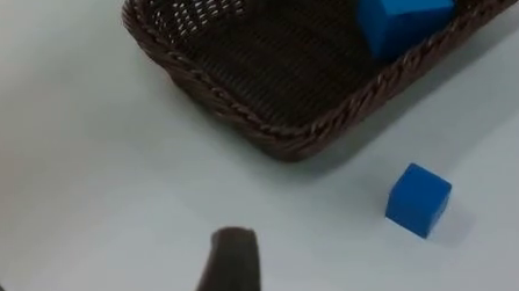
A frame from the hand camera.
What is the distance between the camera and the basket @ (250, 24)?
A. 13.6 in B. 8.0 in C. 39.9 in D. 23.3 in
D
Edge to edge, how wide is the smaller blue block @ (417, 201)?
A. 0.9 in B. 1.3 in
B
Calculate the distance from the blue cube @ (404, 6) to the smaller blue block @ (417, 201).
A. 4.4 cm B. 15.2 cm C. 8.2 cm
B
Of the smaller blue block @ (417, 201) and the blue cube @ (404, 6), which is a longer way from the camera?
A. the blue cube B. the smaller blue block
A
